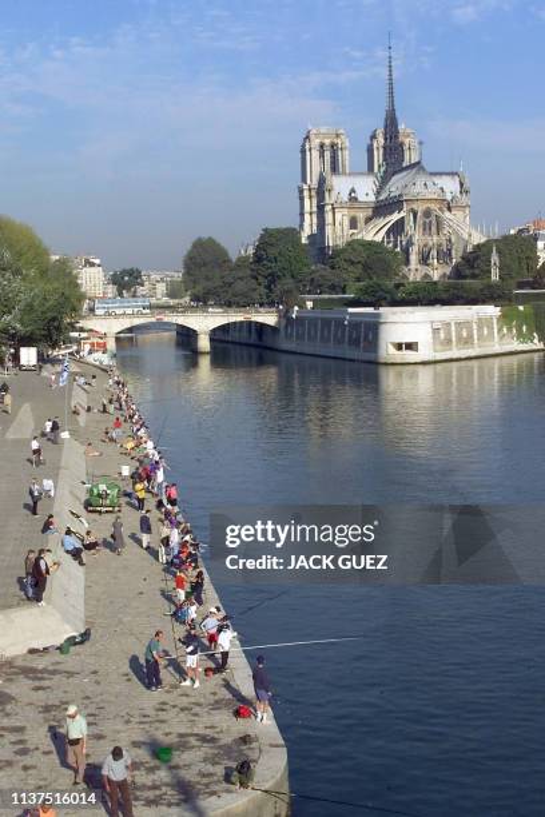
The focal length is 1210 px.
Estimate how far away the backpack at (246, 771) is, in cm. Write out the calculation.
Endpoints: (245, 758), (245, 789)
Real size ~ 37.2 cm
Size in the image = 789 - 758 = 31 px
Depth = focal length * real size / size in the image = 1210 * 37.2 / 31 = 1452.0 cm
